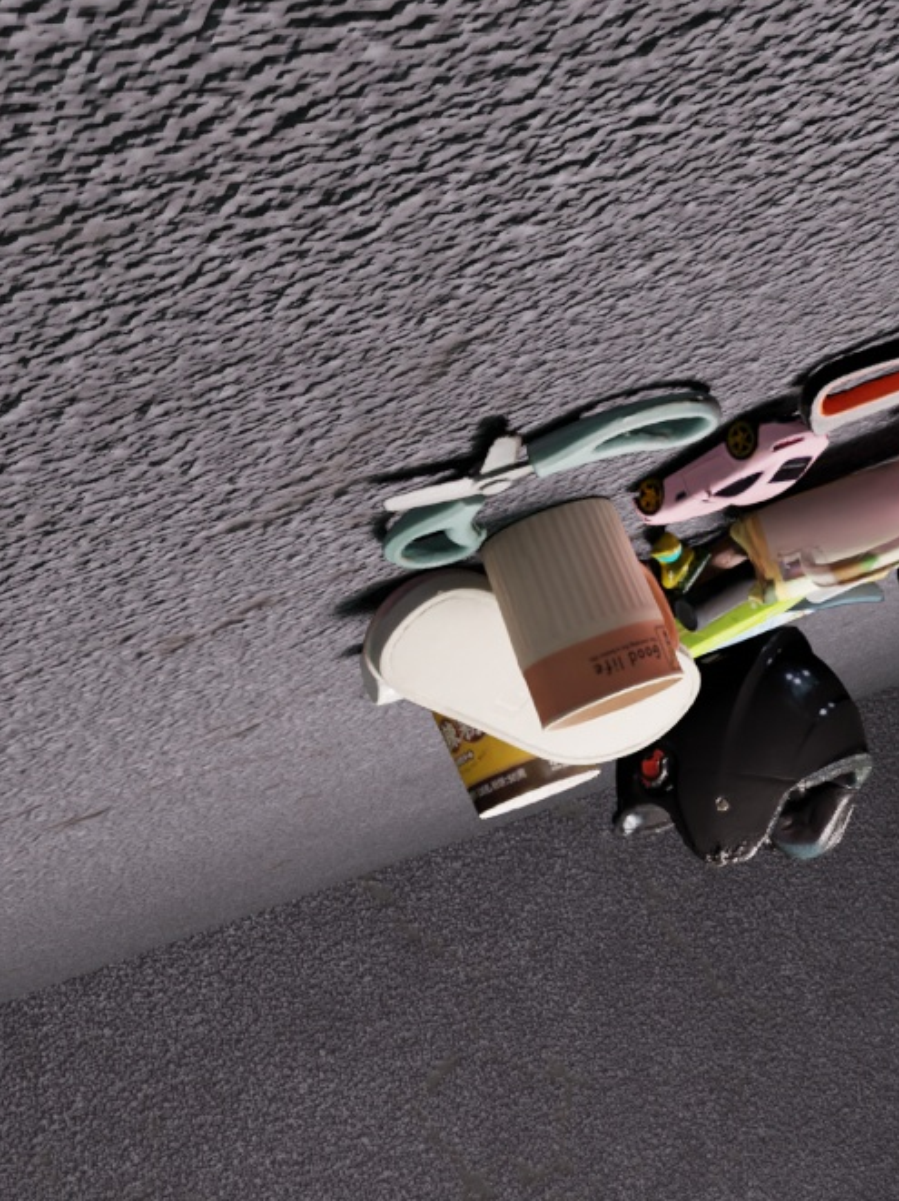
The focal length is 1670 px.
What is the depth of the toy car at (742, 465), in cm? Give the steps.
Edges: (647, 524), (804, 423)
Physical span across the view ≈ 10.0 cm
Span in pixels = √((804 − 647)² + (524 − 423)²) = 187 px
Depth = focal length × physical span ÷ span in pixels = 1670 × 10.0 ÷ 187 = 89.3 cm
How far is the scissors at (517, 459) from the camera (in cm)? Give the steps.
Edges: (381, 548), (701, 386)
Physical span across the view ≈ 16.8 cm
Span in pixels = √((701 − 381)² + (548 − 386)²) = 359 px
Depth = focal length × physical span ÷ span in pixels = 1670 × 16.8 ÷ 359 = 78.2 cm
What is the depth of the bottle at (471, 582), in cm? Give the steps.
Edges: (363, 658), (670, 624)
Physical span across the view ≈ 19.9 cm
Span in pixels = √((670 − 363)² + (658 − 624)²) = 309 px
Depth = focal length × physical span ÷ span in pixels = 1670 × 19.9 ÷ 309 = 107.6 cm
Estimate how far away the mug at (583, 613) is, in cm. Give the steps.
Edges: (545, 509), (620, 709)
Physical span across the view ≈ 11.7 cm
Span in pixels = √((620 − 545)² + (709 − 509)²) = 214 px
Depth = focal length × physical span ÷ span in pixels = 1670 × 11.7 ÷ 214 = 91.3 cm
